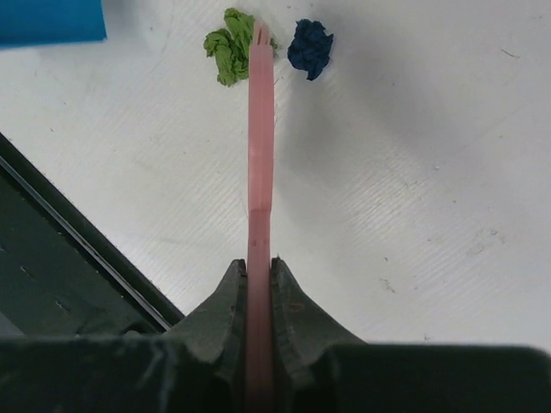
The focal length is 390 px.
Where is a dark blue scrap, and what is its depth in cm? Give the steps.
Location: (309, 48)
Endpoints: (290, 43), (330, 56)
Apparent span = sqrt((330 - 290)^2 + (56 - 43)^2) = 42 px
True span: about 3.0 cm
Distance from the camera = focal length * true span / apparent span = 390 * 3.0 / 42 = 27.9 cm
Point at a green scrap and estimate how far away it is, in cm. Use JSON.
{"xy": [228, 44], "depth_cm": 29.5}
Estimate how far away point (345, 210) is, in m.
0.32
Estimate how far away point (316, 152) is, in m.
0.32
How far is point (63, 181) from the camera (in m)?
0.37
